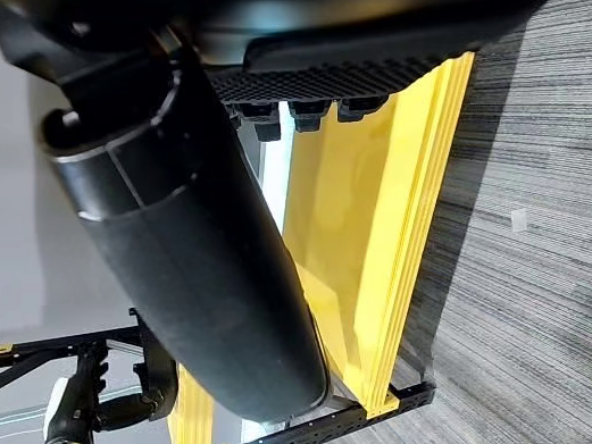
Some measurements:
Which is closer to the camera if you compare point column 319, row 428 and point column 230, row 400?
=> Point column 230, row 400 is in front.
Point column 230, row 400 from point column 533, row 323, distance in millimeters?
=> They're about 727 millimetres apart.
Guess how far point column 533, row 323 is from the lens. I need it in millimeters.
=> That's 641 millimetres.
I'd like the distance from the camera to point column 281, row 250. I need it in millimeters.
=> Around 70 millimetres.
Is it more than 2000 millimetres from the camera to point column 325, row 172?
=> no
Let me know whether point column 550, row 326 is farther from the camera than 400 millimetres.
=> yes
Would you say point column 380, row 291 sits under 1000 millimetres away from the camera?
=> yes
